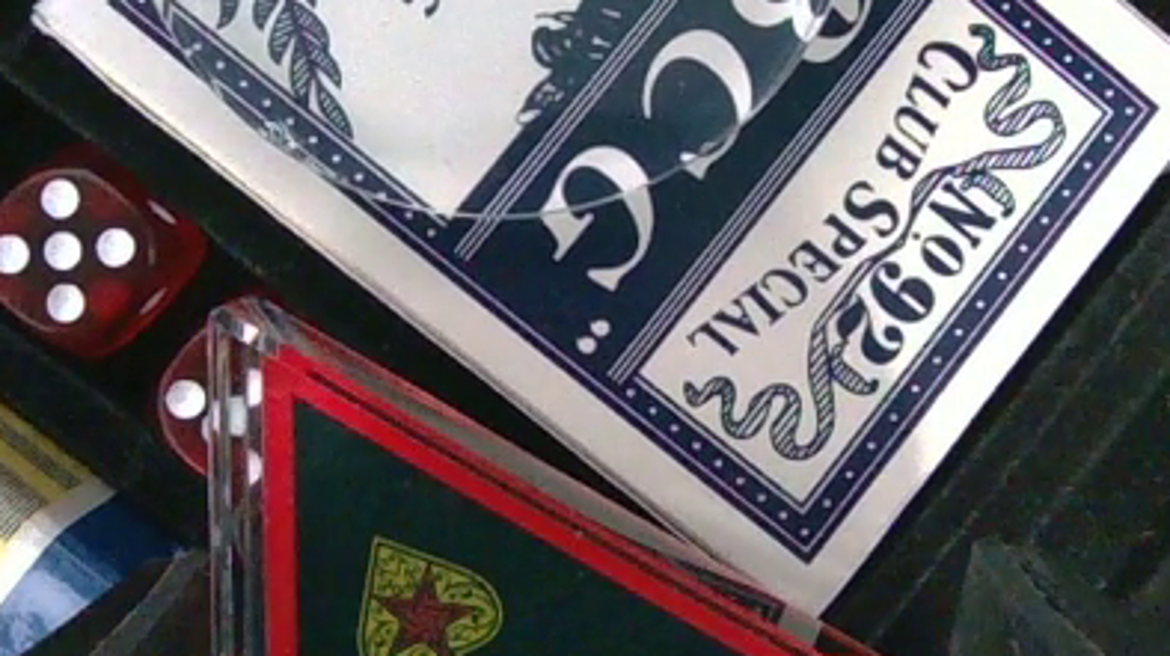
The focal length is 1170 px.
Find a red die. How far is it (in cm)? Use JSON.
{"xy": [81, 250], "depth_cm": 10.8}
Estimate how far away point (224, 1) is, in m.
0.099
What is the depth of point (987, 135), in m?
0.106
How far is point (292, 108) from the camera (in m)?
0.099
